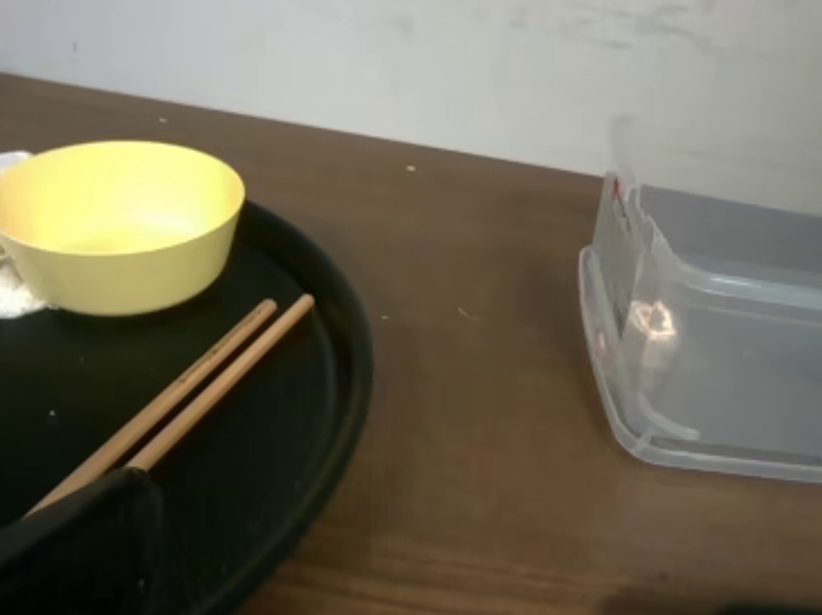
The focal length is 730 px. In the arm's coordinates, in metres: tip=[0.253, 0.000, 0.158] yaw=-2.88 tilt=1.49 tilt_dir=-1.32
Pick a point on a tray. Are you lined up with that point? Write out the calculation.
Tray: pixel (64, 371)
Where the gripper would land if lowered vertically: below the image
Gap right in the image ~ -0.173 m
Gap up in the image ~ 0.187 m
Image right, in the arm's axes = (cos(yaw), sin(yaw)) = (cos(-2.88), sin(-2.88)) = (-0.966, -0.259)
Image up, in the arm's axes = (-sin(yaw), cos(yaw)) = (0.259, -0.966)
Move = gap right * image right + gap up * image up = -0.173 * (-0.966, -0.259) + 0.187 * (0.259, -0.966) = (0.216, -0.136) m
New position = tip + move = (0.253, 0.000) + (0.216, -0.136) = (0.469, -0.136) m
Distance to move = sqrt(0.216**2 + (-0.136)**2) = 0.255 m
Lined up (within 0.02 m)? 0.255 >= 0.02, so no
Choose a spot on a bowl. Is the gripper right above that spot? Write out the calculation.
Bowl: pixel (113, 212)
Where the gripper would land if lowered vertically: below the image
Gap right in the image ~ -0.200 m
Gap up in the image ~ 0.299 m
Image right, in the arm's axes = (cos(yaw), sin(yaw)) = (cos(-2.88), sin(-2.88)) = (-0.966, -0.259)
Image up, in the arm's axes = (-sin(yaw), cos(yaw)) = (0.259, -0.966)
Move = gap right * image right + gap up * image up = -0.200 * (-0.966, -0.259) + 0.299 * (0.259, -0.966) = (0.271, -0.237) m
New position = tip + move = (0.253, 0.000) + (0.271, -0.237) = (0.524, -0.237) m
Distance to move = sqrt(0.271**2 + (-0.237)**2) = 0.360 m
Lined up (within 0.02 m)? 0.360 >= 0.02, so no
